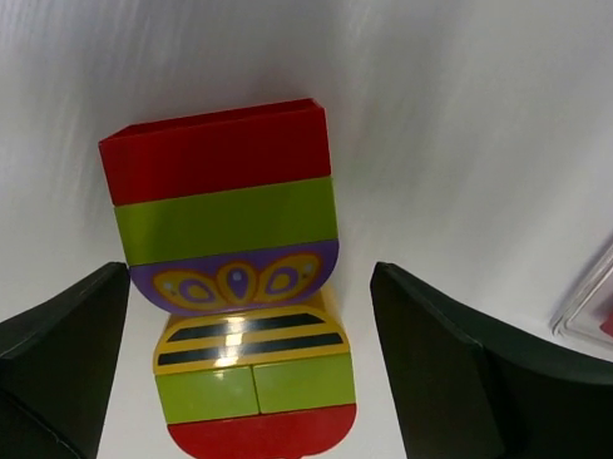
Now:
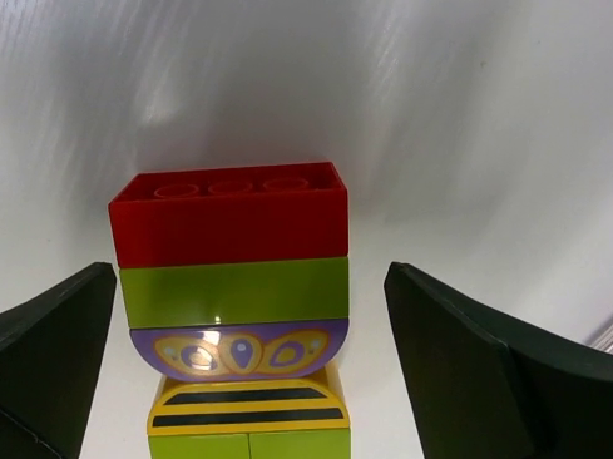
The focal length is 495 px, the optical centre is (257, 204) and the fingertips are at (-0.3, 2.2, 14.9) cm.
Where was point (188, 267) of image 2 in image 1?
[179, 199]
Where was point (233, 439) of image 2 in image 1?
[237, 373]
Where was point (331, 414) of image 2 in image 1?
[331, 339]
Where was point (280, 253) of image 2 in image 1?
[265, 178]
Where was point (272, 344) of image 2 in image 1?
[266, 271]
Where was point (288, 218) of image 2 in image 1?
[271, 142]
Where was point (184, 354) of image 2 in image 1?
[183, 288]
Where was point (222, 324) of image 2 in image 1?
[216, 254]
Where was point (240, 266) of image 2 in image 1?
[228, 194]
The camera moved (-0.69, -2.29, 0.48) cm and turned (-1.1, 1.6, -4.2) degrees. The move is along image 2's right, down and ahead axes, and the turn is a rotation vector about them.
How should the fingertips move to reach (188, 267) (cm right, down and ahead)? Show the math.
Same point in image 1: (179, 199)
Lens distortion: small
With the camera's turn undone = (179, 199) rotated by (1.1, -1.6, 4.2) degrees = (166, 183)
Parallax in y = 183 - 267 = -84 px
Pixels from centre = 183 - 204 = -21 px
Depth = (focal length * move down - pixels from centre * move ahead) / parallax = (495 * (-2.29) - (-21) * 0.48) / (-84) = (-1133.55 - (-10.08)) / (-84) = -1123.47 / (-84) = 13.4 cm
Right of the camera = (x - centre x) * depth / focal length = (188 - 257) * 13.4 / 495 = -1.9 cm
Down from the camera = (y - centre y) * depth / focal length = (267 - 204) * 13.4 / 495 = 1.7 cm
Offset = (right, down, depth) - fingertips = (-1.9, 1.7, 13.4) - (-0.3, 2.2, 14.9) = (-1.6, -0.5, -1.5) cm
Is that point where the fingertips would close? maybe
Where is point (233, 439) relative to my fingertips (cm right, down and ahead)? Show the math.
Same point in image 1: (237, 373)
Lens distortion: small
With the camera's turn undone = (237, 373) rotated by (1.1, -1.6, 4.2) degrees = (211, 360)
Parallax in y = 360 - 439 = -79 px
Pixels from centre = 360 - 204 = 156 px
Depth = (focal length * move down - pixels from centre * move ahead) / parallax = (495 * (-2.29) - 156 * 0.48) / (-79) = (-1133.55 - 74.88) / (-79) = -1208.43 / (-79) = 15.3 cm
Right of the camera = (x - centre x) * depth / focal length = (233 - 257) * 15.3 / 495 = -0.7 cm
Down from the camera = (y - centre y) * depth / focal length = (439 - 204) * 15.3 / 495 = 7.3 cm
Offset = (right, down, depth) - fingertips = (-0.7, 7.3, 15.3) - (-0.3, 2.2, 14.9) = (-0.4, 5.1, 0.4) cm
Is that point where the fingertips would close? no
